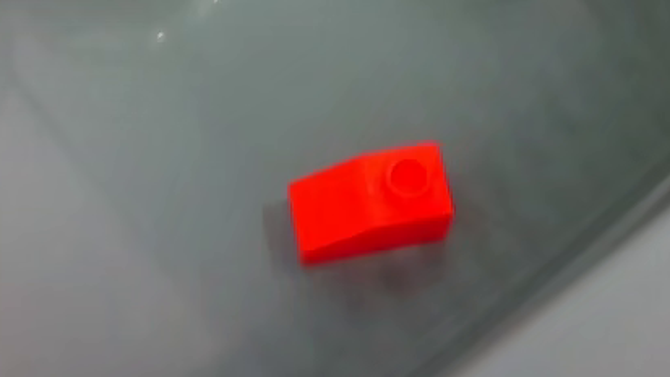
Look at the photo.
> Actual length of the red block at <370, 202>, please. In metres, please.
0.033 meters
